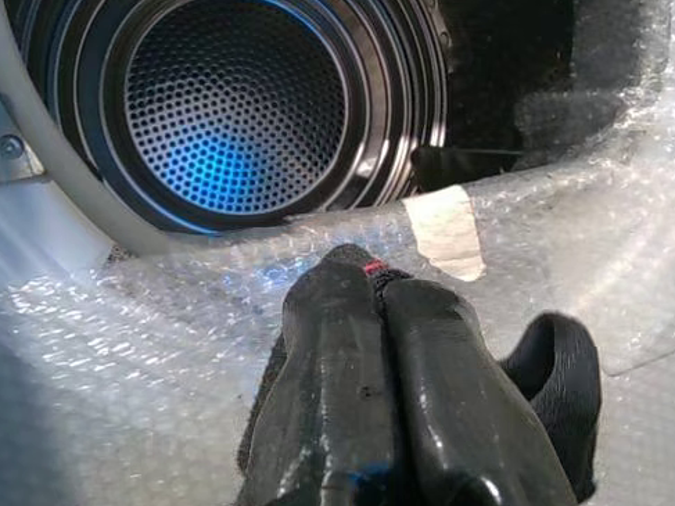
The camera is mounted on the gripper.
From where this photo was taken, how far away is the drum near (239, 96) (centimetres)? Round it. Number only.

76

What's the range from the camera to the garment near (556, 374) (centimetres)? Round it. Number only.

11

What's the depth to the spot at pixel (413, 57) (centimetres)? Round it. Number only.

80

What is the depth value of the spot at pixel (51, 341) (centimetres)? Round it. Number only.

22

